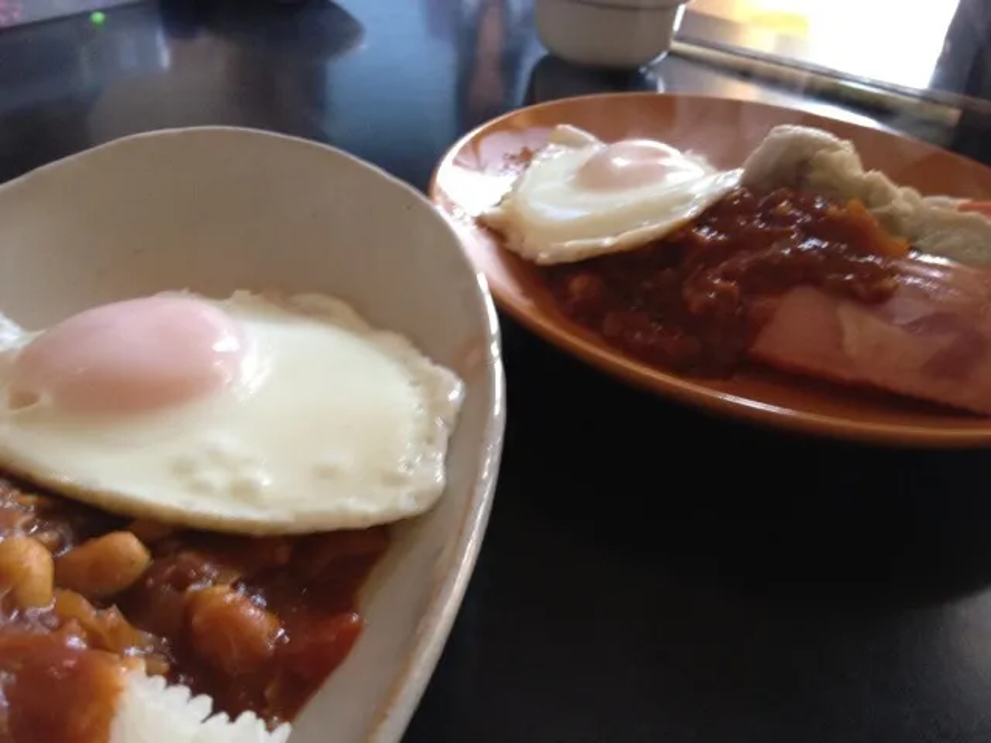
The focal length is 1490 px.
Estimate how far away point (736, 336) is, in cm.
46.3
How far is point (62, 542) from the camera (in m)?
0.362
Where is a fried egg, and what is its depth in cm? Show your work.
Pixel: (601, 197)
Endpoints: (480, 219), (737, 172)
Size in pixels = √((737 - 480)² + (219 - 172)²) = 261 px
Actual size ≈ 9.0 cm
Distance from the camera = focal length × actual size / size in pixels = 1490 × 9.0 / 261 = 51.4 cm
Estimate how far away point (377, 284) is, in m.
0.435
